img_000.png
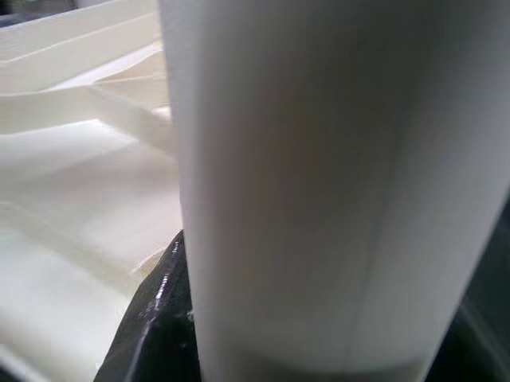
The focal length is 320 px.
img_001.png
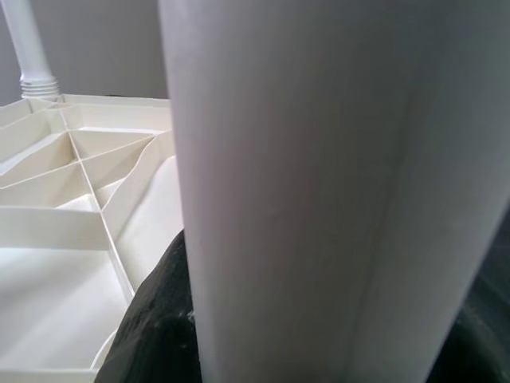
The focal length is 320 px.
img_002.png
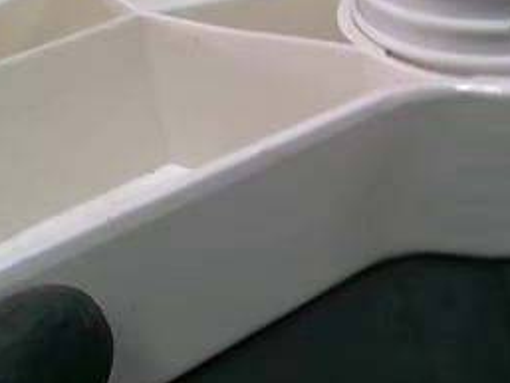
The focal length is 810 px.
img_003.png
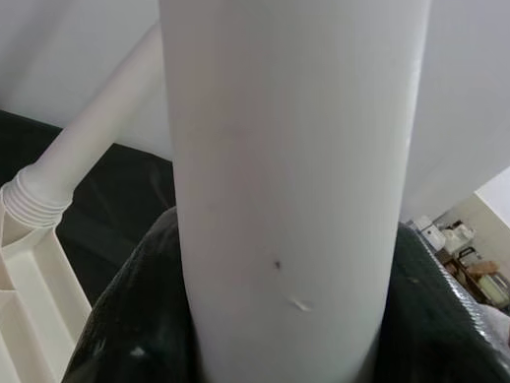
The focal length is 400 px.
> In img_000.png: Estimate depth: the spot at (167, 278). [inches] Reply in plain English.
Roughly 2.5 inches.
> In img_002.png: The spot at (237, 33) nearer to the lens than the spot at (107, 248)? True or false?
false
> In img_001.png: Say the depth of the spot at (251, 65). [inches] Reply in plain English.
I'd estimate 1.8 inches.
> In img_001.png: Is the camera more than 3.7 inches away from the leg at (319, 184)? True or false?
false
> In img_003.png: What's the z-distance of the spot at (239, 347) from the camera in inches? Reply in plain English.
Depth: 2.3 inches.
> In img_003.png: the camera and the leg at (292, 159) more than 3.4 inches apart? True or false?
false
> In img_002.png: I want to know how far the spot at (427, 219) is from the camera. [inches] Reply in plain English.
Close to 5.3 inches.
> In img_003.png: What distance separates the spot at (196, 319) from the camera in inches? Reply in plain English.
Close to 2.4 inches.
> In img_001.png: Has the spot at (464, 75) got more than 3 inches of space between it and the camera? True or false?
false
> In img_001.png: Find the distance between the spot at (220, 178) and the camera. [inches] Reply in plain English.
The spot at (220, 178) sits about 2.1 inches away.
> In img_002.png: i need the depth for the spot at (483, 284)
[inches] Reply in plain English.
Looks like 5.4 inches.
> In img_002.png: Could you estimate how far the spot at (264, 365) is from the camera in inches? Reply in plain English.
Estimated at 5.0 inches.
